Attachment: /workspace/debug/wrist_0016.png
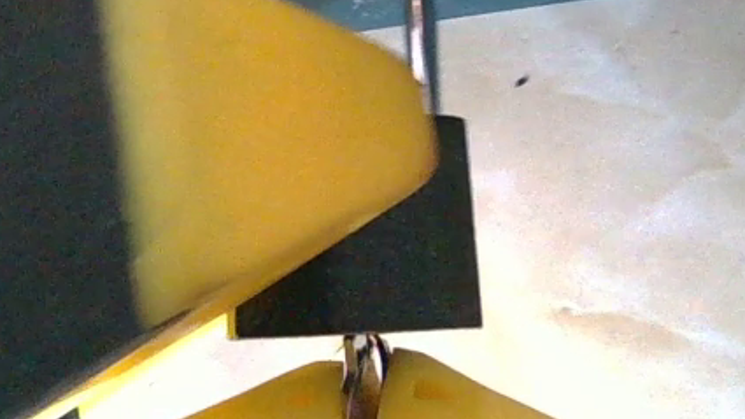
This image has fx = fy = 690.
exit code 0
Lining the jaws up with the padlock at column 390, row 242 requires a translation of 0.4 centimeters to the right and 2.9 centimeters up.
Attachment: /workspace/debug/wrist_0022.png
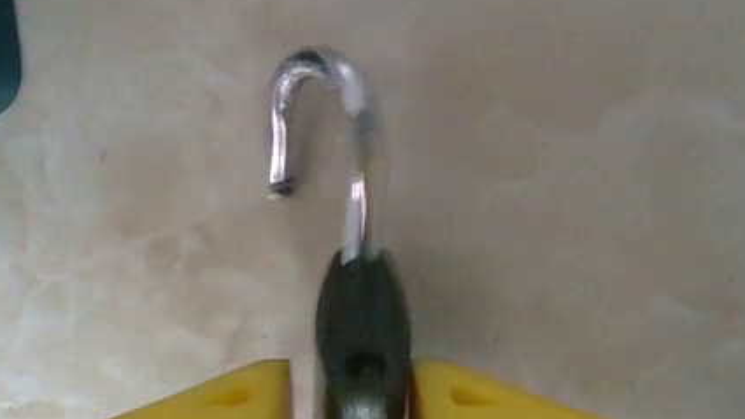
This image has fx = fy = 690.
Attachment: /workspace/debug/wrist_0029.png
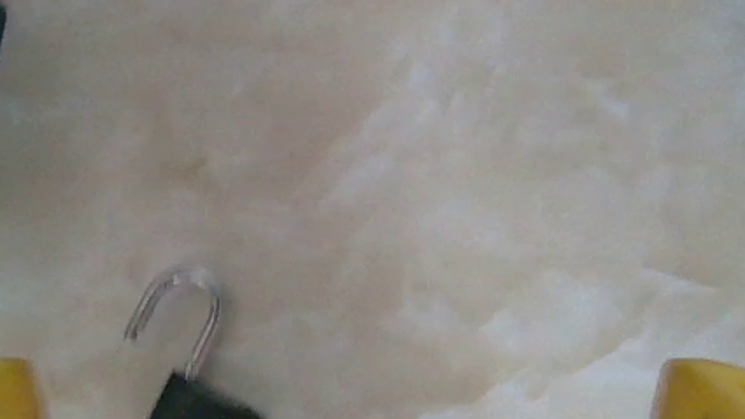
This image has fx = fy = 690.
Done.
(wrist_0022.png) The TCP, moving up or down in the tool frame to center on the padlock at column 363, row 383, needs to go 0.9 centimeters up.
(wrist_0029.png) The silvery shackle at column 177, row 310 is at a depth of 22.7 centimeters.
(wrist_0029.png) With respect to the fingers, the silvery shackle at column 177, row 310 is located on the left.
